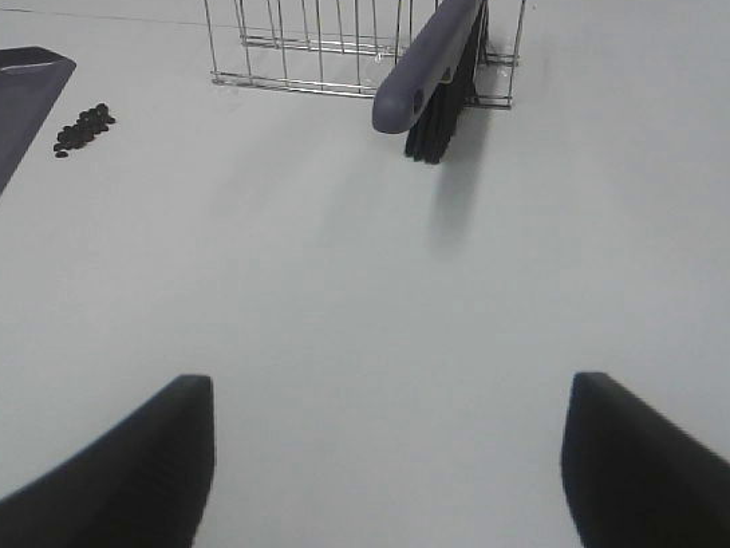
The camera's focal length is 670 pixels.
Judging by eye, the dustpan @ (8, 114) is 24 inches from the camera.
Looking through the camera, the brush @ (429, 62) is about 18 inches away.
Out of the surface at (186, 369) and the beans @ (82, 130), the one further from the camera is the beans @ (82, 130).
The camera sees the surface at (515, 536) at a depth of 14 inches.
In this image, the depth of the surface at (6, 432) is roughly 16 inches.
The camera sees the surface at (572, 145) at a depth of 23 inches.
